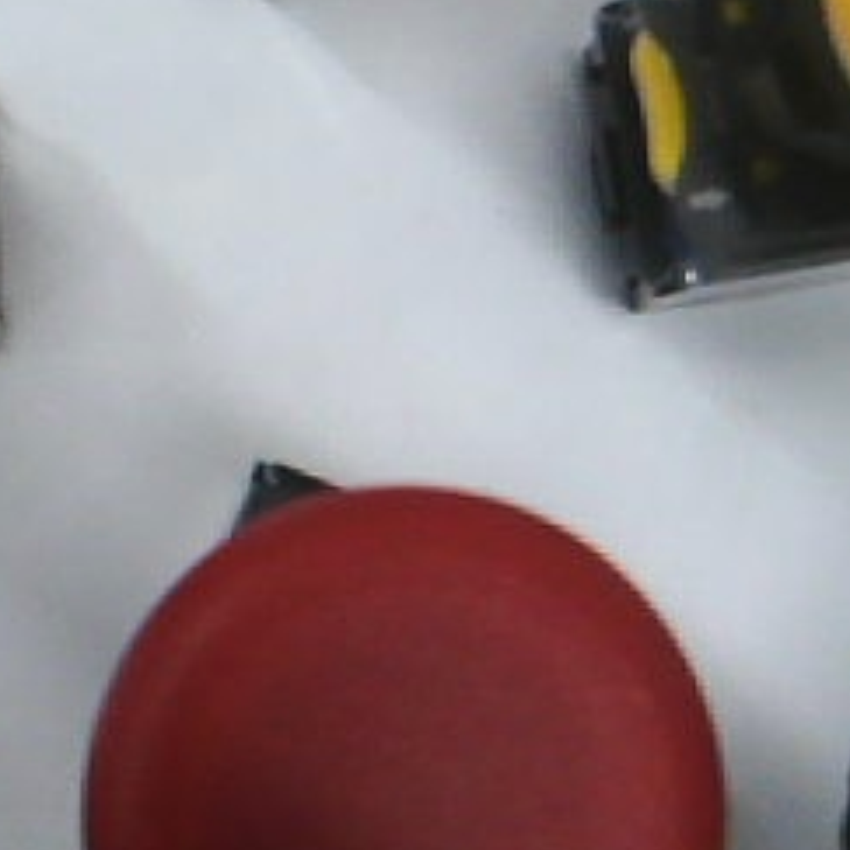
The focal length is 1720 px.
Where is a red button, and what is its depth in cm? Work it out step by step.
Pixel: (411, 799)
Edges: (89, 815), (722, 815)
Size in the image = 722 - 89 = 633 px
Real size ≈ 3.8 cm
Depth = focal length · real size / size in the image = 1720 · 3.8 / 633 = 10.3 cm
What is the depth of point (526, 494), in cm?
18.0
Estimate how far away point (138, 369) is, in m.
0.177
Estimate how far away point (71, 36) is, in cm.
17.9
